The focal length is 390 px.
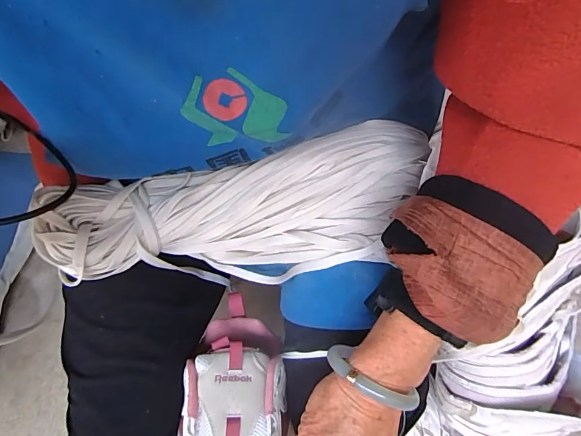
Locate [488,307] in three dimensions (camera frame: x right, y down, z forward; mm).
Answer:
(111, 50, 221)

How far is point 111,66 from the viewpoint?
208 millimetres

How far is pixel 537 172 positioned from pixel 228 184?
0.22m

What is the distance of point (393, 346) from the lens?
0.25 m

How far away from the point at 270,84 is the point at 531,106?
0.460 ft

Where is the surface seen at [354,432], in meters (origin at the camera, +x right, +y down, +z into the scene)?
(0.040, 0.136, 0.249)

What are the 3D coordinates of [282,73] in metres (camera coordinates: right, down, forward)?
(-0.004, -0.079, 0.213)

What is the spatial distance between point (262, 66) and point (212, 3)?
0.129 ft

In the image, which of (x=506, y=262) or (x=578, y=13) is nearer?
(x=578, y=13)

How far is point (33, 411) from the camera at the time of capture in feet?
2.18

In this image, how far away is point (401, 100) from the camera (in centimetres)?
36.1

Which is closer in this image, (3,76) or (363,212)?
(3,76)

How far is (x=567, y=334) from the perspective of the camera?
448mm

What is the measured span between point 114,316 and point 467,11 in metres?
0.33

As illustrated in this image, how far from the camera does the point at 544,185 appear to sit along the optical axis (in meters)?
0.22

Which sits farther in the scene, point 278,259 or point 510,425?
point 510,425

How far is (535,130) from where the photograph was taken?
0.21 metres

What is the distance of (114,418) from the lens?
314 mm

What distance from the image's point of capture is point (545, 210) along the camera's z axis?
22.0 centimetres

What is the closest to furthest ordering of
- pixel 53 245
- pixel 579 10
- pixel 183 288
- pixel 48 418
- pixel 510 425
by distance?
pixel 579 10 → pixel 53 245 → pixel 183 288 → pixel 510 425 → pixel 48 418

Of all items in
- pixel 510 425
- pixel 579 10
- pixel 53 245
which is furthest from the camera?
pixel 510 425

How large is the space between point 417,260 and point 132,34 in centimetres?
19.2

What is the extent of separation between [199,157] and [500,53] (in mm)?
192
